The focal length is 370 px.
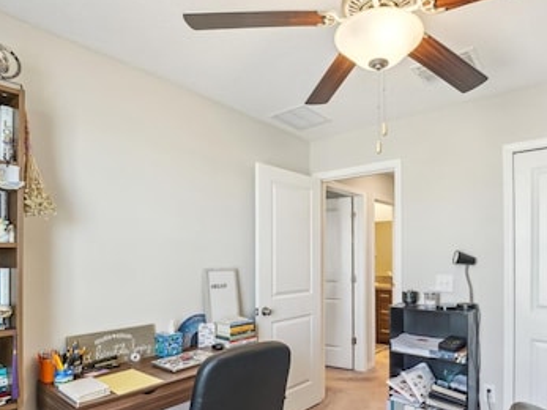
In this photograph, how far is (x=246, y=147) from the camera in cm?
312

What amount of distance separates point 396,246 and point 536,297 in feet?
3.42

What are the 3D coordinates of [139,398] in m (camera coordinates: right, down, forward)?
(-0.61, 0.92, 1.75)

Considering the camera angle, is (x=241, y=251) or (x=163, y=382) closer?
(x=163, y=382)

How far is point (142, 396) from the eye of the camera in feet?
5.79

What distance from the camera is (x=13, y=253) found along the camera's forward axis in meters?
1.82

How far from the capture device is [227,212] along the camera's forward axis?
2.93 m

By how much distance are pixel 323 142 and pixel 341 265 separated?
5.03ft

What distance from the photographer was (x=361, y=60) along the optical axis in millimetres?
1392

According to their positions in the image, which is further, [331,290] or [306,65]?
[331,290]

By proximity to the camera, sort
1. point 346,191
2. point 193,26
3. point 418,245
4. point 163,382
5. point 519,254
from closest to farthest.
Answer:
point 193,26 < point 163,382 < point 519,254 < point 418,245 < point 346,191

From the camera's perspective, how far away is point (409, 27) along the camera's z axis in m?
1.27

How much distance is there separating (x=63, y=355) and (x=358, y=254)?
10.1 ft

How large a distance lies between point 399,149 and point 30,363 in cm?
274

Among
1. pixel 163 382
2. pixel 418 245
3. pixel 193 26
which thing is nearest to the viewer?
pixel 193 26

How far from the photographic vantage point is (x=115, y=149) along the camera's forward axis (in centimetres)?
238

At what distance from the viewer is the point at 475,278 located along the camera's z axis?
8.00ft

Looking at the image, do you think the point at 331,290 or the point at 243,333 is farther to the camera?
the point at 331,290

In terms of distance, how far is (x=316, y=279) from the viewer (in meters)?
3.30

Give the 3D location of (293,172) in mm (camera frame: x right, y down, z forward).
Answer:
(211, -251, 3287)

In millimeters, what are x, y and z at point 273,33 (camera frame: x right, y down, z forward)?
(27, -835, 2012)

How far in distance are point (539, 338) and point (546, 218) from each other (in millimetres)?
780

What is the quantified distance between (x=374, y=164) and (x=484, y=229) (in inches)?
41.1
